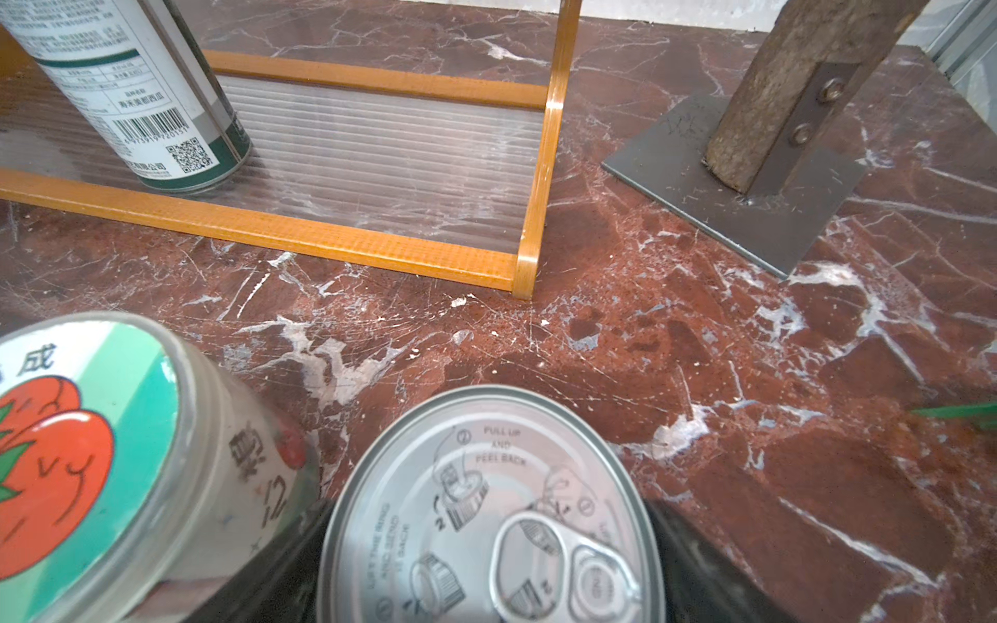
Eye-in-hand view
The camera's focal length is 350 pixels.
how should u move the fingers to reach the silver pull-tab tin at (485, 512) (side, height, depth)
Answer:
1 mm left; 10 mm up; 7 mm back
